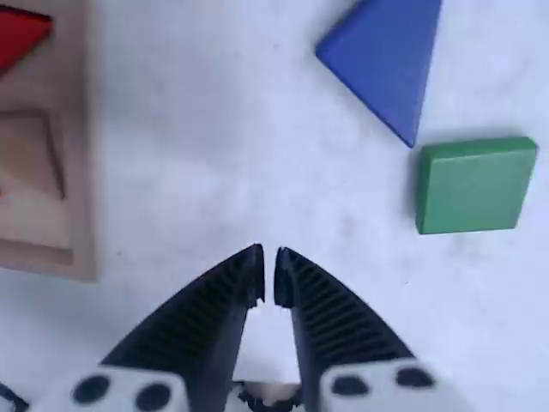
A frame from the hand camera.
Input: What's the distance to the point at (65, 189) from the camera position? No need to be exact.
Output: 0.15 metres
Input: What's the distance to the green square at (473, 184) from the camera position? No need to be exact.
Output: 0.13 metres
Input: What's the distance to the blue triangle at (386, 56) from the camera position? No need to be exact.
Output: 0.11 metres
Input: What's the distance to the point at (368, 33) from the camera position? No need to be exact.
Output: 0.11 metres
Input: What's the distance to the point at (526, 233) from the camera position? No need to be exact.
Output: 0.15 metres
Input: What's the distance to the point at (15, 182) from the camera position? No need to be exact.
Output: 0.15 metres
